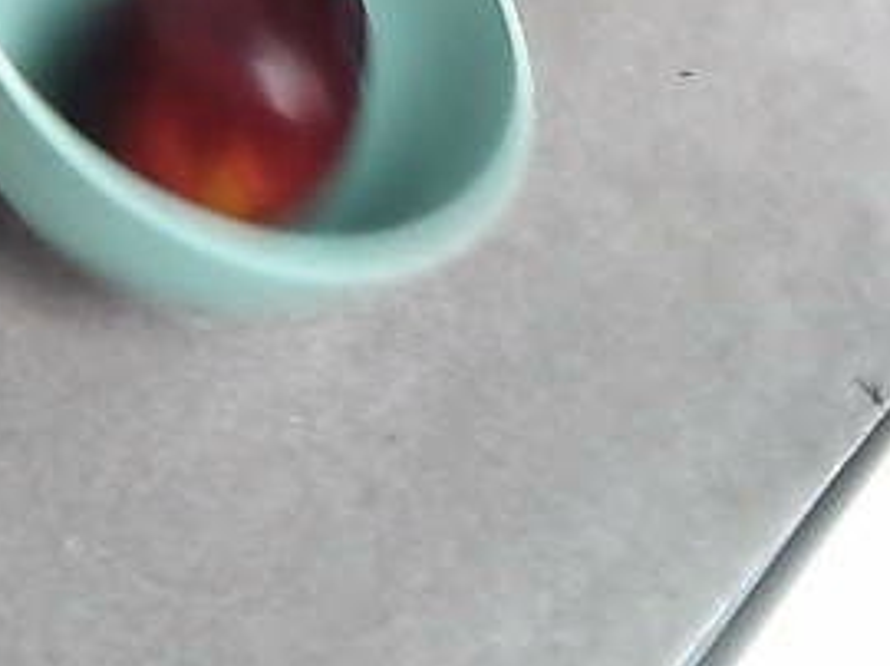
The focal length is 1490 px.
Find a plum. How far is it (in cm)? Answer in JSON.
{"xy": [229, 74], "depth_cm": 29.2}
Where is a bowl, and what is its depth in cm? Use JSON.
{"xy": [34, 110], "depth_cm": 26.6}
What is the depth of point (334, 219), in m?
0.32
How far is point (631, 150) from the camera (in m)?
0.42
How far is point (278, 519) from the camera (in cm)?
32.7
